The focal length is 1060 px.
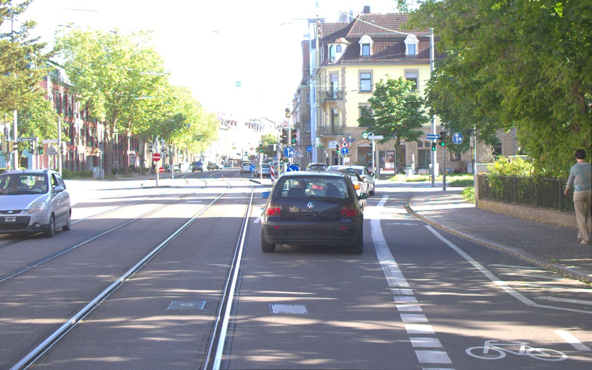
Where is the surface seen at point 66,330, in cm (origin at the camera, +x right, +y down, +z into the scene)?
(-211, 138, 980)

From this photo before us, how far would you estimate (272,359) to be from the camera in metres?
8.33

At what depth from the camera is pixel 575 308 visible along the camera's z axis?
11445 mm

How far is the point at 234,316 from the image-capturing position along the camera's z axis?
10621 mm

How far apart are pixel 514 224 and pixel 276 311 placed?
14.9 meters

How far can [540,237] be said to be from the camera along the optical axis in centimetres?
2064

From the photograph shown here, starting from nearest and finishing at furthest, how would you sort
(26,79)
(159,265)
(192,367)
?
1. (192,367)
2. (159,265)
3. (26,79)

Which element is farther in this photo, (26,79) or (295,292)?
(26,79)

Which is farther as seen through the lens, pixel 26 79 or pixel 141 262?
pixel 26 79

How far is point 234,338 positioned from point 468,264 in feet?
24.8

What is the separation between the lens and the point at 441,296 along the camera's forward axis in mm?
12282

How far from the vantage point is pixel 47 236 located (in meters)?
22.4

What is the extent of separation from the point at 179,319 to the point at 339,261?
6.45 m

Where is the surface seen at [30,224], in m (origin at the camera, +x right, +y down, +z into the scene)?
(-5.52, 0.90, 22.15)

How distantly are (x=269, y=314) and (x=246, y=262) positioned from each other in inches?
234

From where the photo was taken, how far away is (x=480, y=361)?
328 inches

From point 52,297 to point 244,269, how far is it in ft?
12.4

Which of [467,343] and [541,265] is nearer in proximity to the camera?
[467,343]

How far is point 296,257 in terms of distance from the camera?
17.0 m

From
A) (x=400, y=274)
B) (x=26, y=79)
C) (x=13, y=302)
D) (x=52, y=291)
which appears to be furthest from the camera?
(x=26, y=79)

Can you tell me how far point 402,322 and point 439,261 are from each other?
21.5 feet

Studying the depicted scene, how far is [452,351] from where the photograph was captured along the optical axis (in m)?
8.83

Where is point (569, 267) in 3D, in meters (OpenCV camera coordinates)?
(4.05, 1.25, 15.51)
